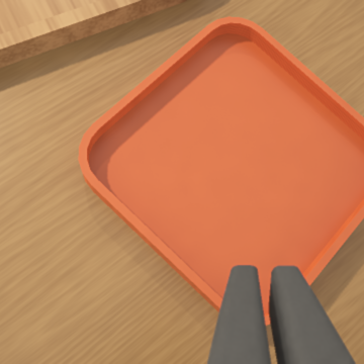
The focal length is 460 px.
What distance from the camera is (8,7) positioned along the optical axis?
0.226 metres

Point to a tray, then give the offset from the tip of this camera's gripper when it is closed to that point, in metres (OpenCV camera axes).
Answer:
(237, 161), offset (0.006, -0.036, 0.105)

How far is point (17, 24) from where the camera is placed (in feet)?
0.737

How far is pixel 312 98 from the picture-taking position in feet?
0.756

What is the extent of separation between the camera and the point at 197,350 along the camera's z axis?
0.636ft

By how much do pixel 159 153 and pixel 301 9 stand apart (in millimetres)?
117

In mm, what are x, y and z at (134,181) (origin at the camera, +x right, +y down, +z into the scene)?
(-21, 0, 208)

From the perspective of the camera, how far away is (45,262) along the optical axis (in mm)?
198

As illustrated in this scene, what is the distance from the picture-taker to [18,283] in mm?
194

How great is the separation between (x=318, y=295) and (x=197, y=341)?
0.059 metres

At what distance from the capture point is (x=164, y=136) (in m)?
0.216

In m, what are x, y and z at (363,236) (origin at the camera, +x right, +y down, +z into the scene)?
(0.087, 0.026, 0.216)

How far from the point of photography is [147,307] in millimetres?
197
